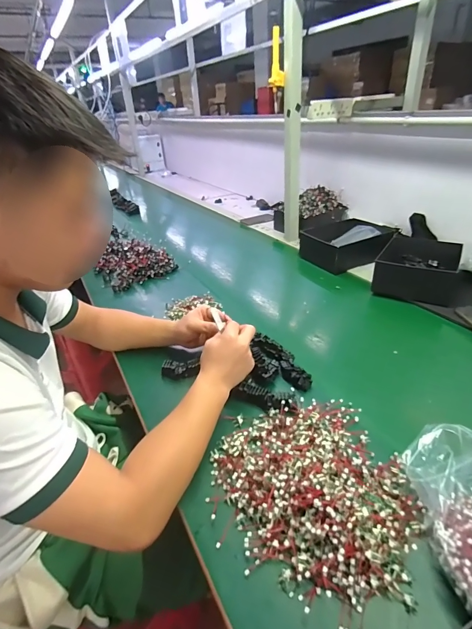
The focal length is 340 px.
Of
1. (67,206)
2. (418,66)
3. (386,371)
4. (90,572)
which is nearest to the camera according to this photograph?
(67,206)

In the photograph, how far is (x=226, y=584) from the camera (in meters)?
0.383

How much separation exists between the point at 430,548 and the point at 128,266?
3.222ft

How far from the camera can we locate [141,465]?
436mm

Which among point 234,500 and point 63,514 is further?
point 234,500

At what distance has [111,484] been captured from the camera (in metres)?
0.405

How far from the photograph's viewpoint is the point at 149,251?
1180 mm

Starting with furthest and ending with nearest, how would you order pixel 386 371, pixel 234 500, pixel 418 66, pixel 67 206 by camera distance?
pixel 418 66 → pixel 386 371 → pixel 234 500 → pixel 67 206

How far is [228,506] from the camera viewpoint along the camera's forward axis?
0.449 meters

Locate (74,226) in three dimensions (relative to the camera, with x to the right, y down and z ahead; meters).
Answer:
(-0.206, -0.112, 0.434)

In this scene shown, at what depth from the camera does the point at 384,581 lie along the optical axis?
36.0 cm

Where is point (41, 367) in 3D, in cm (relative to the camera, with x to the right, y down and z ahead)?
(-32.3, 8.8, 56.7)

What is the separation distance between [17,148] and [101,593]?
63.2cm

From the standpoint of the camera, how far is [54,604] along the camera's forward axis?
1.591ft

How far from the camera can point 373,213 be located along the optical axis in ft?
4.202

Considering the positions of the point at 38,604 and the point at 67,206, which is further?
the point at 38,604

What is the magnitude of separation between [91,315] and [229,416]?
1.237 ft

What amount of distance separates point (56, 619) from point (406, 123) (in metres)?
1.410

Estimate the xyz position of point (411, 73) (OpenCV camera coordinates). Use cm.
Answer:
(63.7, -87.4, 123.7)

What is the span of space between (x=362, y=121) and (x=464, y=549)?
49.55 inches

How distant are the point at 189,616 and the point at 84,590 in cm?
43.7

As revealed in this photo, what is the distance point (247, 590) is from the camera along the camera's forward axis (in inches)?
14.82

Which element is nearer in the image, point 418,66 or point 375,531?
point 375,531
